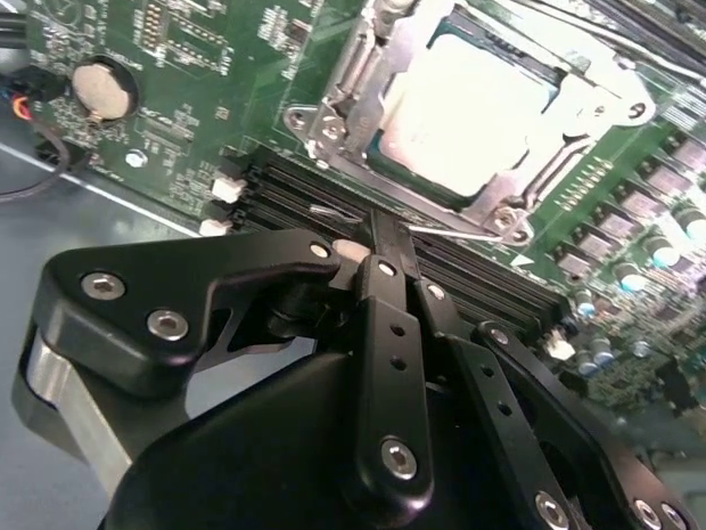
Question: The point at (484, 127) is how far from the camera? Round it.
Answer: Along the camera's viewing axis, the point at (484, 127) is 0.14 m out.

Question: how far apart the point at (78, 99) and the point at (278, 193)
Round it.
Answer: The vector from the point at (78, 99) to the point at (278, 193) has a length of 0.08 m.

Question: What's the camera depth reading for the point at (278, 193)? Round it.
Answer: The distance between the camera and the point at (278, 193) comes out to 0.18 m.

